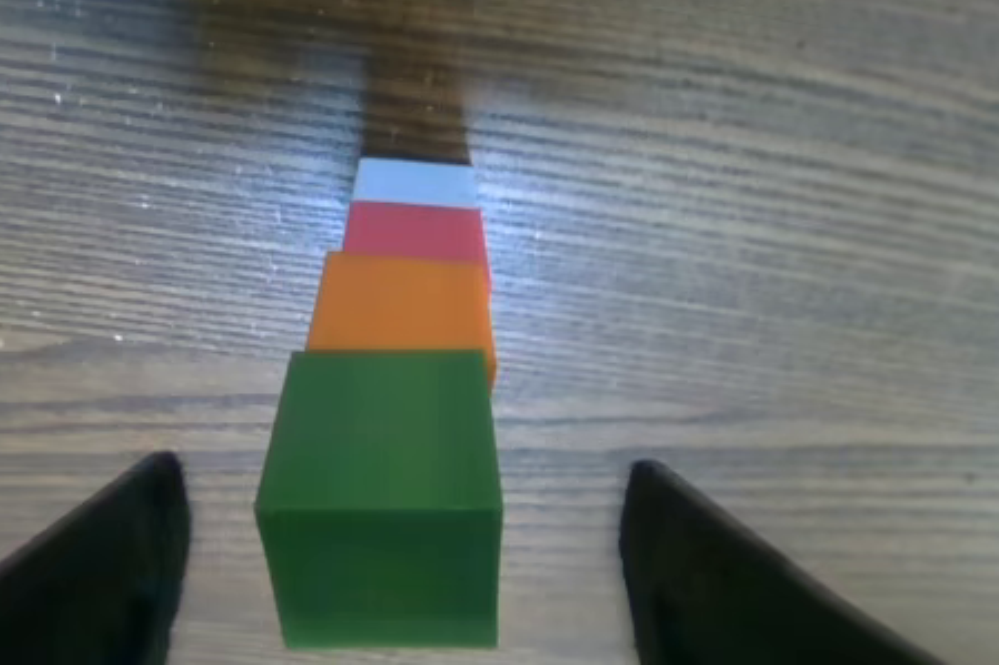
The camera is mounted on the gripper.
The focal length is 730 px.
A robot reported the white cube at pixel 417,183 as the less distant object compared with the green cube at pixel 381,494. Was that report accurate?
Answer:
No
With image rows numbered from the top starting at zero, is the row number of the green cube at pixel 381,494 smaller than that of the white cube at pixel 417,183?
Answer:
No
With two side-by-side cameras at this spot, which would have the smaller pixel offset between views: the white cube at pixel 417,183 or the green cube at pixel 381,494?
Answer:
The white cube
